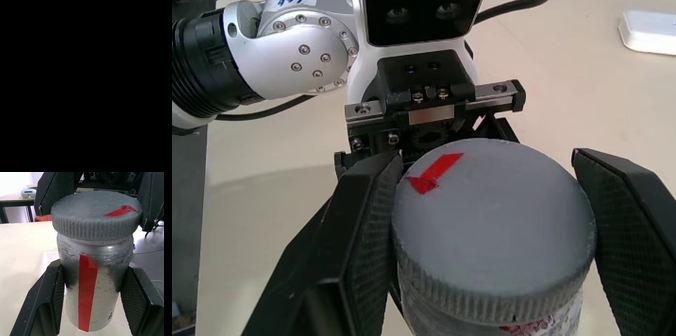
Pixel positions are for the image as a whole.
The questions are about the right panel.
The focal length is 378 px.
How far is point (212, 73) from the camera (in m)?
0.204
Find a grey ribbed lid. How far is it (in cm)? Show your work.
Location: (484, 216)
Edge pixels: (394, 231), (595, 231)
Apparent size = 595 − 394 = 201 px
Real size ≈ 4.4 cm
Depth = focal length × real size ÷ apparent size = 378 × 4.4 ÷ 201 = 8.3 cm
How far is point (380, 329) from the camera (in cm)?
7.7
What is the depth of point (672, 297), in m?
0.059
